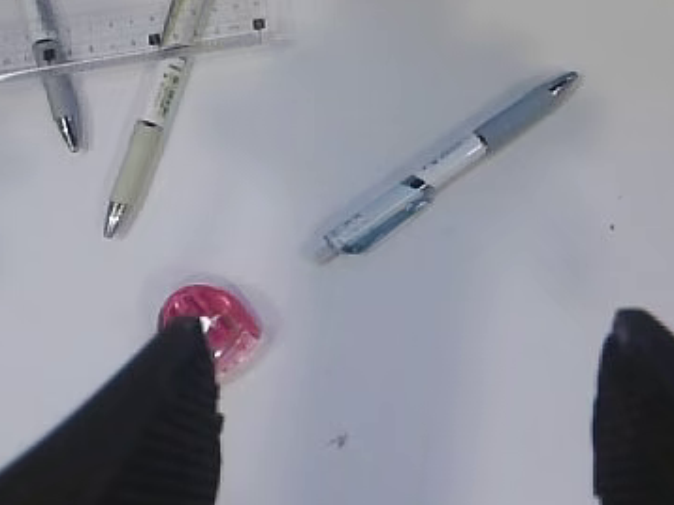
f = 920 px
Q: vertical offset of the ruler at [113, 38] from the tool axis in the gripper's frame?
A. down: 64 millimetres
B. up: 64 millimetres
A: A
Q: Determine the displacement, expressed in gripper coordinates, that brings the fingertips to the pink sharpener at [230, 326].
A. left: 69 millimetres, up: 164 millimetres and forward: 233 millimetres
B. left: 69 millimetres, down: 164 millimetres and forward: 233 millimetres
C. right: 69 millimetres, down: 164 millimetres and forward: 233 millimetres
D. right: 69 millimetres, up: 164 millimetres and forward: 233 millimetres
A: B
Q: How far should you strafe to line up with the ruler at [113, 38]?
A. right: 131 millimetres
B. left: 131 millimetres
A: B
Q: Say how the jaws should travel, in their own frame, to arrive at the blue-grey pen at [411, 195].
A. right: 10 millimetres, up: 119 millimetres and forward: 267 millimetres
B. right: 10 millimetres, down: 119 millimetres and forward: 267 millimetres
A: B
